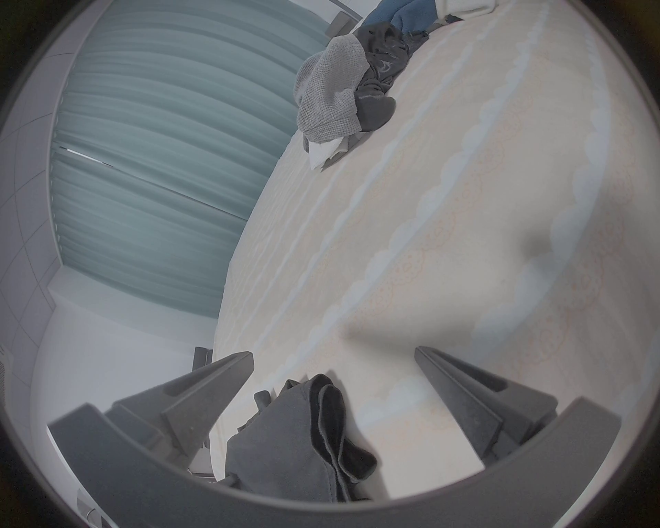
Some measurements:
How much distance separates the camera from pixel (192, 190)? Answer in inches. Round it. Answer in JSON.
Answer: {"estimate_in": 45}
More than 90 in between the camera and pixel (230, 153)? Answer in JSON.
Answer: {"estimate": false}
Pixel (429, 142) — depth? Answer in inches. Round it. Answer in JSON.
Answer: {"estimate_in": 4}
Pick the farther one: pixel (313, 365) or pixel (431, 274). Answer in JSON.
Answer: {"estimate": "pixel (313, 365)"}
